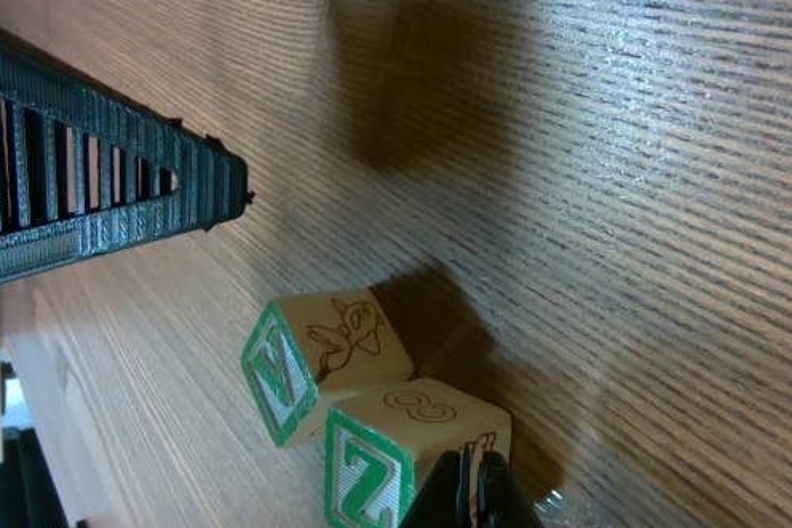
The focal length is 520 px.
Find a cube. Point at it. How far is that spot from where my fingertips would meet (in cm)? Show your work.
Where the fingertips would meet: at (471, 475), depth ≈ 9.5 cm
Cube: at (323, 351), depth ≈ 12.6 cm
Forward = object depth − fingertip depth = 12.6 − 9.5 = 3.1 cm
Right of the fingertips ≈ -3.6 cm
Down from the fingertips ≈ -1.9 cm
Total distance = √(forward² + right² + down²) = √(3.1² + (-3.6)² + (-1.9)²) = 5.1 cm
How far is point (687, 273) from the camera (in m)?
0.09
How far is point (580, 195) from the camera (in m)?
0.10
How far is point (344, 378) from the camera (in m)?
0.12
